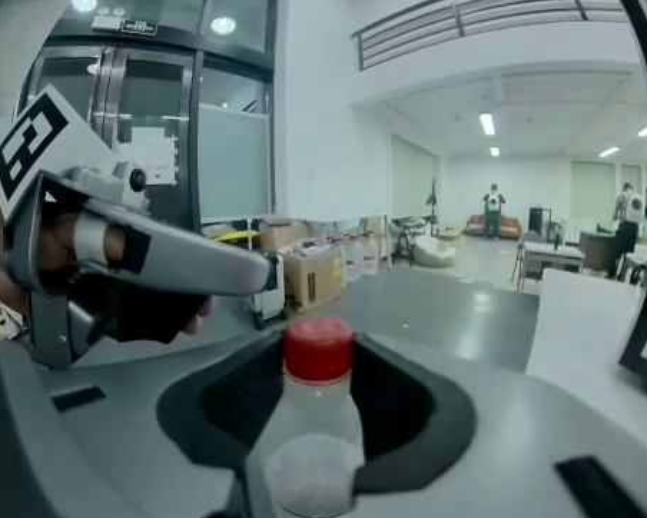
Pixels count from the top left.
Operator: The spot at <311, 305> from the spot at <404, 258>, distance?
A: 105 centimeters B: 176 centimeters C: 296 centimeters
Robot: C
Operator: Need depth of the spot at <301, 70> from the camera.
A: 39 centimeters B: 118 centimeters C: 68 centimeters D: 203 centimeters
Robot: D
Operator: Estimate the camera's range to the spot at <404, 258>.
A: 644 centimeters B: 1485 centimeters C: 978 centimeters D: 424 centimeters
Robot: D
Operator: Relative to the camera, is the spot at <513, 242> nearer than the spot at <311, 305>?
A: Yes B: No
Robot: B
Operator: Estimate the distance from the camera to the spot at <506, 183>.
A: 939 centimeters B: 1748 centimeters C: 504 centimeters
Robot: C
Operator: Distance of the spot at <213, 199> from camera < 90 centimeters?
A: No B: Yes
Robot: A
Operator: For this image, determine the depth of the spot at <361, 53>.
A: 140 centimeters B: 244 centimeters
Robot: B
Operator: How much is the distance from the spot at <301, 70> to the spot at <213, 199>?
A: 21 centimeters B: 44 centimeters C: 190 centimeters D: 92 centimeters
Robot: C
